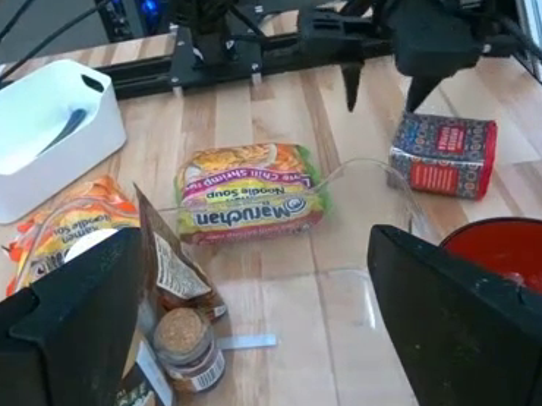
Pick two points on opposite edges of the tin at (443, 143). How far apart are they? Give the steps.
Physical span ~ 7.5 cm
Opposite edges: (437, 194), (447, 115)
Span in pixels = sqrt((447 - 437)**2 + (194 - 115)**2) = 80 px
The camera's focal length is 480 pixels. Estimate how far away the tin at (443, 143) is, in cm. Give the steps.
Distance = focal length * physical span / span in pixels = 480 * 7.5 / 80 = 45.0 cm
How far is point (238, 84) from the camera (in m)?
0.638
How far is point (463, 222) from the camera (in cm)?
39.9
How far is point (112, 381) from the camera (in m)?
0.084
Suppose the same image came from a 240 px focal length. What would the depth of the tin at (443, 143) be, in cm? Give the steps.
Distance = focal length * physical span / span in pixels = 240 * 7.5 / 80 = 22.5 cm
